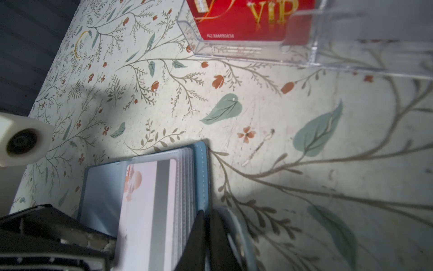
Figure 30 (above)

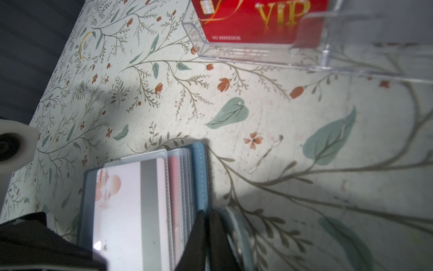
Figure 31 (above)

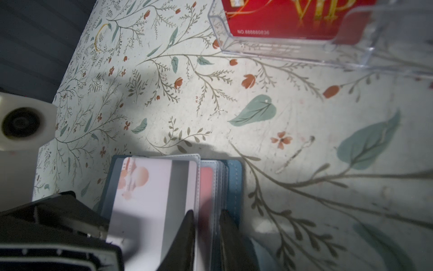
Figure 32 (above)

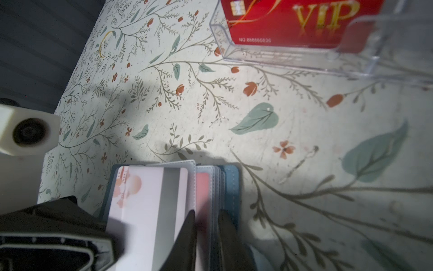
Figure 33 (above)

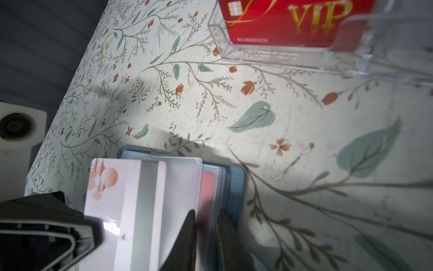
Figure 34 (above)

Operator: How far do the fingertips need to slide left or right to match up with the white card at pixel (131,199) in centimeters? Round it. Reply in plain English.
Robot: It comes to 5 cm to the left.
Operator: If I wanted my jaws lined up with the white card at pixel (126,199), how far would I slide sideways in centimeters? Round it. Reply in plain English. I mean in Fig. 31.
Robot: About 6 cm to the left.
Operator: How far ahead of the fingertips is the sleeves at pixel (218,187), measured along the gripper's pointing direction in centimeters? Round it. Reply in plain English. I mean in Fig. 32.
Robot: Close to 1 cm.
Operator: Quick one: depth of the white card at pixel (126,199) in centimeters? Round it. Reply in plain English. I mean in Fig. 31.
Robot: About 10 cm from the camera.
